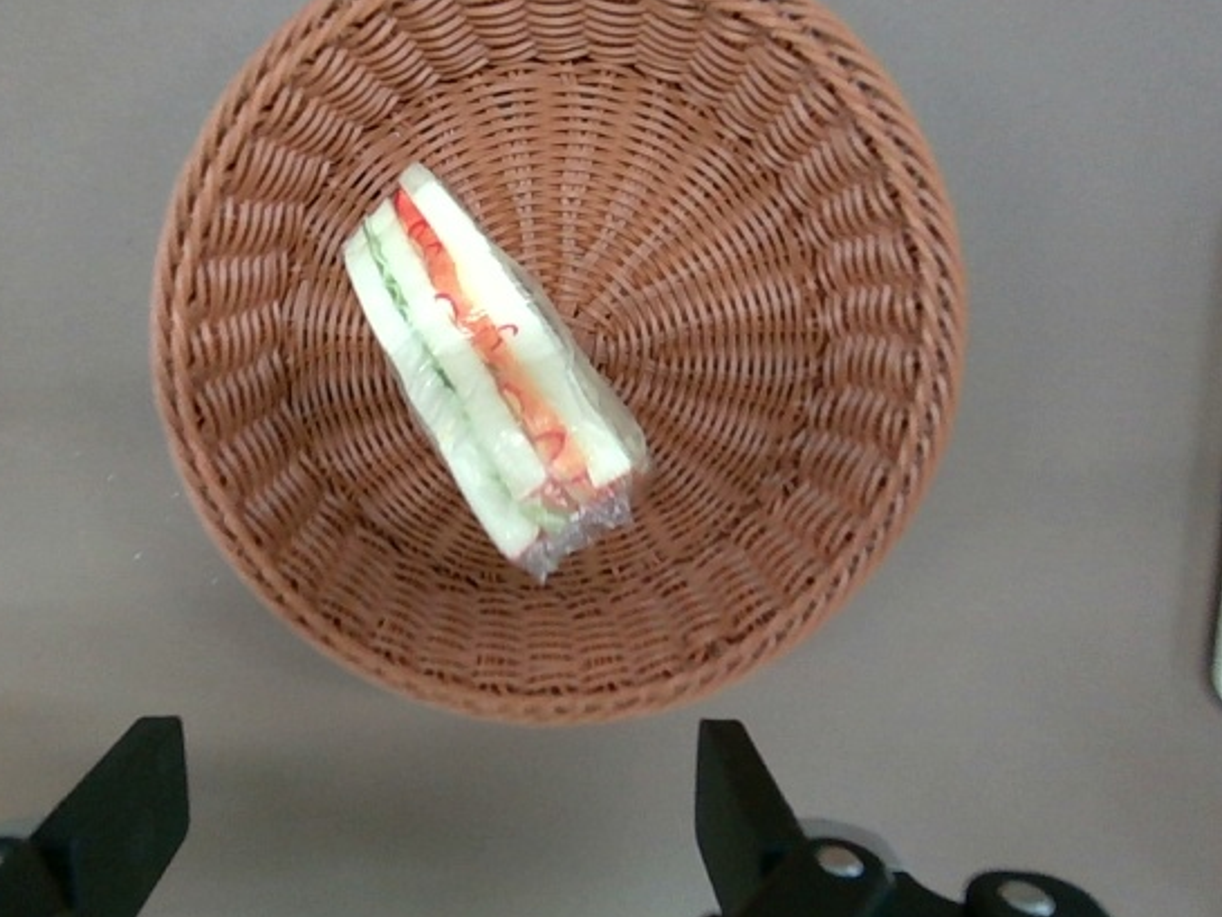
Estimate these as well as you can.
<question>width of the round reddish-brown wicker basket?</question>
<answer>approximately 29.0 cm</answer>
